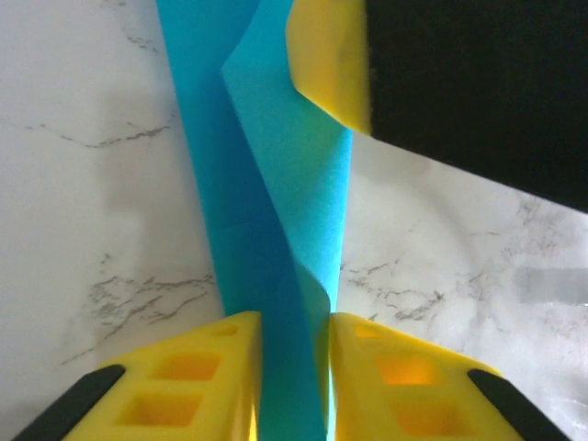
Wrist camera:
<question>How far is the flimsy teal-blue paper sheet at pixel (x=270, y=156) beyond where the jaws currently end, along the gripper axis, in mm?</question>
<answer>26 mm.</answer>
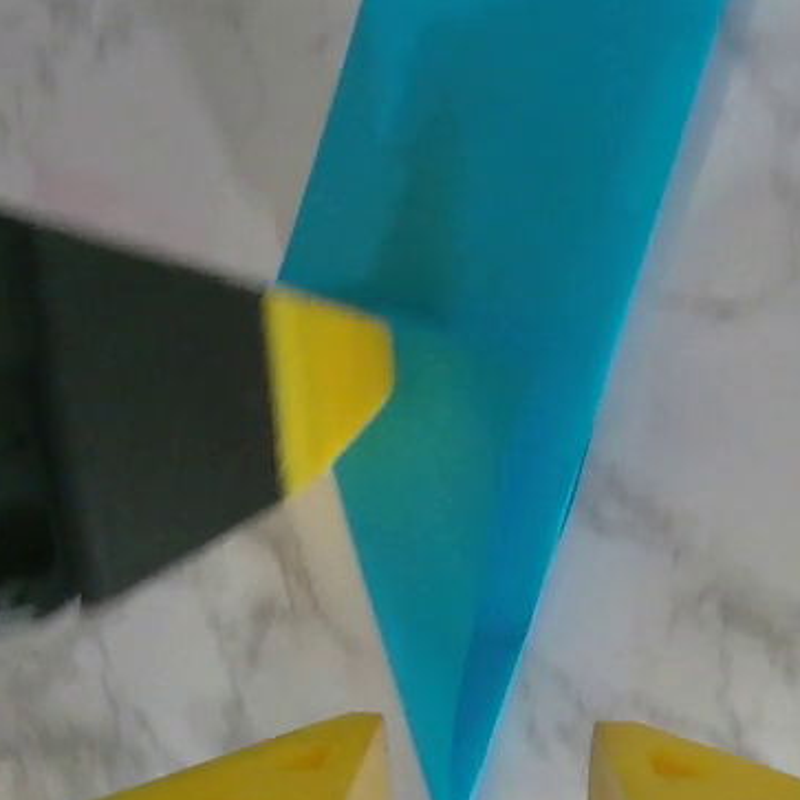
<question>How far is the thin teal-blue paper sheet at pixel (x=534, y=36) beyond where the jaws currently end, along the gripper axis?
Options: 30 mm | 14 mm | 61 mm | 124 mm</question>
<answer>124 mm</answer>
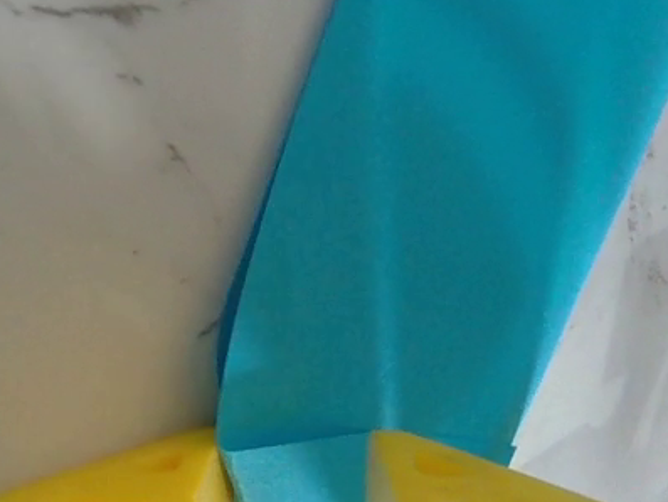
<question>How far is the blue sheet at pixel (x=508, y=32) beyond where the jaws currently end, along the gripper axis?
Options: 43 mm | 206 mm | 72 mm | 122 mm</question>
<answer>43 mm</answer>
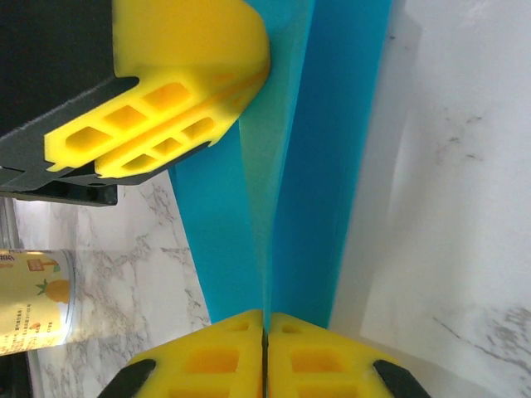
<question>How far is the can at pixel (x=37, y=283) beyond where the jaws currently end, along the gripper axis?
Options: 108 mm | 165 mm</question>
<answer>108 mm</answer>
